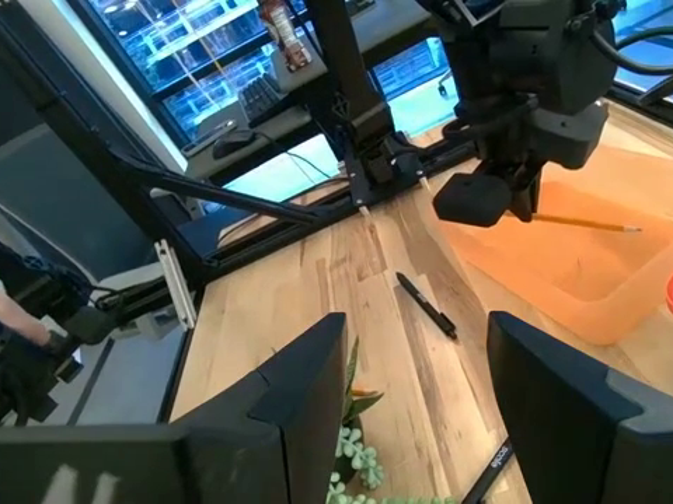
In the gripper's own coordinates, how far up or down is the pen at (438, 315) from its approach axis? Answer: down 0.180 metres
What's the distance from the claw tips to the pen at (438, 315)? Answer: 0.388 metres
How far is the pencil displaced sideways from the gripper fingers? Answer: right 0.225 metres
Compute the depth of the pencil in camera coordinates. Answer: 0.487 metres
